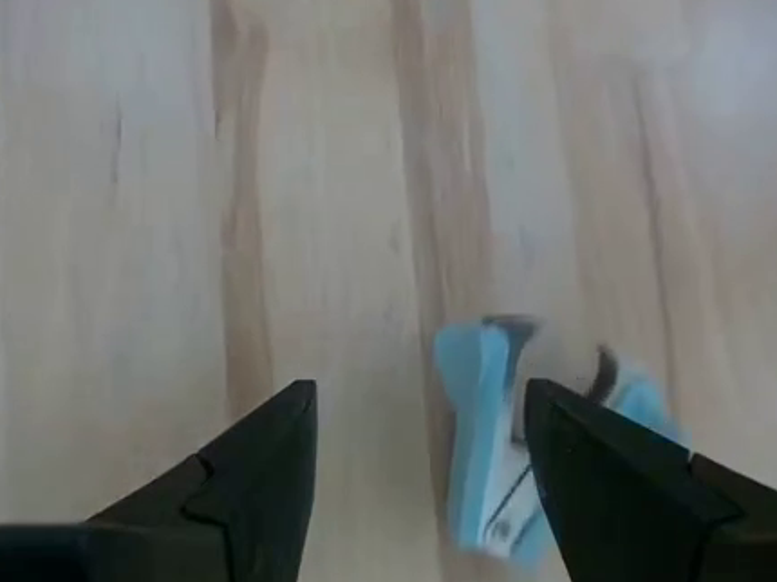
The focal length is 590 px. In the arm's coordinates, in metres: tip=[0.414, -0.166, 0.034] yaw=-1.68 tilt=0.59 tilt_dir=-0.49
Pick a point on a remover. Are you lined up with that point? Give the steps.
Remover: at (490, 440)
Spot straight below the gripper: (375, 402)
Gap right in the picture ≈ 0.024 m
Gap up in the picture ≈ -0.008 m
Picture right, in the arm's axes = (cos(yaw), sin(yaw)) = (cos(-1.68), sin(-1.68)) = (-0.109, -0.994)
Picture up, in the arm's axes = (-sin(yaw), cos(yaw)) = (0.994, -0.109)
Move = gap right × picture right + gap up × picture up = 0.024 × (-0.109, -0.994) + (-0.008) × (0.994, -0.109) = (-0.011, -0.023) m
Target = tip + move = (0.414, -0.166) + (-0.011, -0.023) = (0.403, -0.189) m
Distance to move = √((-0.011)² + (-0.023)²) = 0.025 m
Lined up (within 0.02 m)? 0.025 ≥ 0.02, so no
